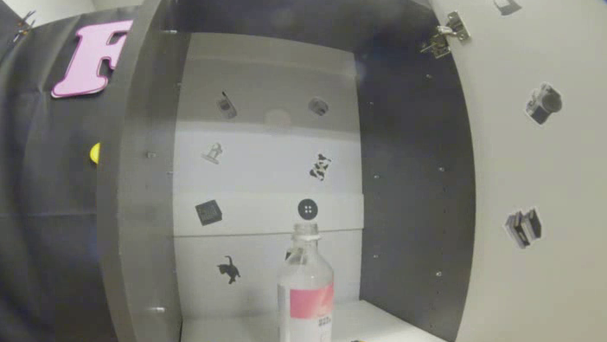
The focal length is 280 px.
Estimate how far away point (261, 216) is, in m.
0.491
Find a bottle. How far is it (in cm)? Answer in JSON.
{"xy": [308, 272], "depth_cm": 27.4}
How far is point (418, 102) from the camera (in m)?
0.377
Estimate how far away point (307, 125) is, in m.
0.522
